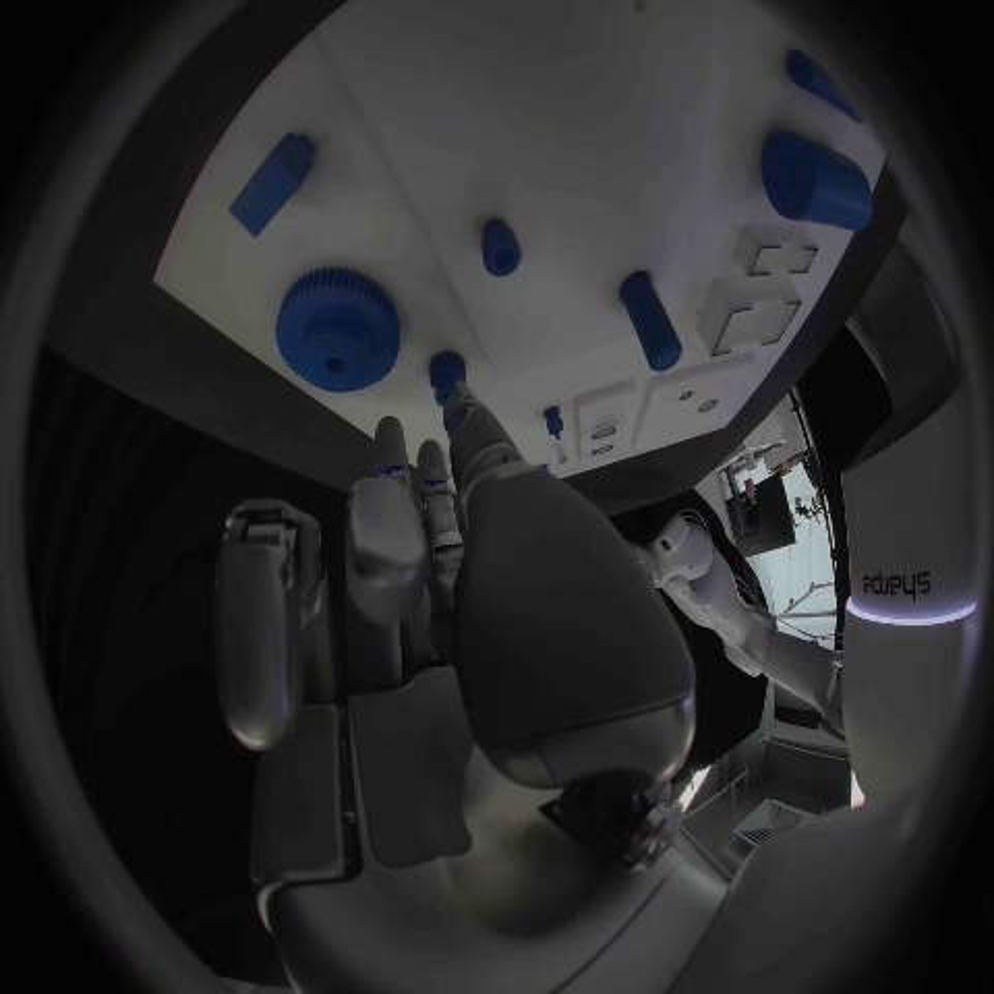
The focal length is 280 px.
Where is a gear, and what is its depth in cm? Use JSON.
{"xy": [336, 326], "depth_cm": 10.1}
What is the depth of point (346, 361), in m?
0.115
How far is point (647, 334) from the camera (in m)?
0.100
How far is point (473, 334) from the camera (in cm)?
14.4
